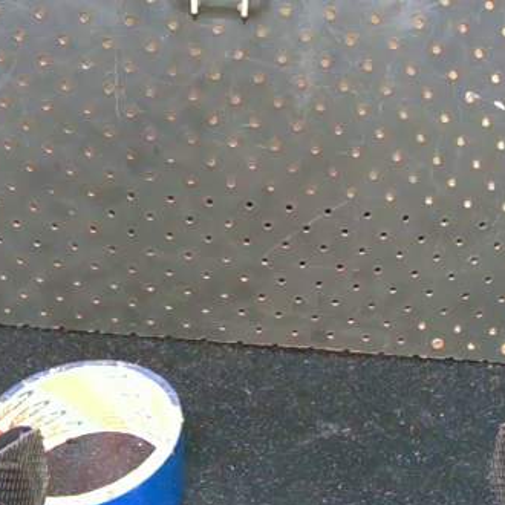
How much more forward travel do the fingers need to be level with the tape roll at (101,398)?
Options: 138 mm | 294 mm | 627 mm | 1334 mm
138 mm

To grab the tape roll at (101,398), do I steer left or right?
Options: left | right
left

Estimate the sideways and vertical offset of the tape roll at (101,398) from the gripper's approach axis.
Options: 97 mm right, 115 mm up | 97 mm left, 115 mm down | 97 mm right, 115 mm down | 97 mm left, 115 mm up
97 mm left, 115 mm down

